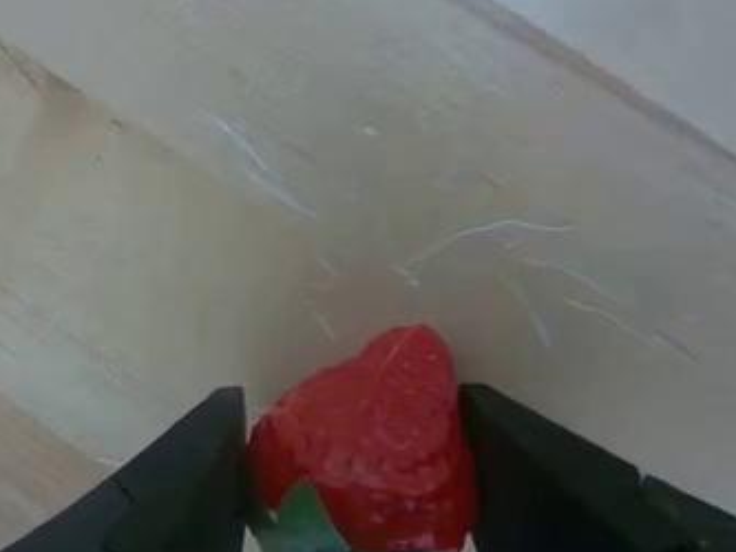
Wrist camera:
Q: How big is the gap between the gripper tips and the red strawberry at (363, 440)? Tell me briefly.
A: My estimate: 0.019 m.
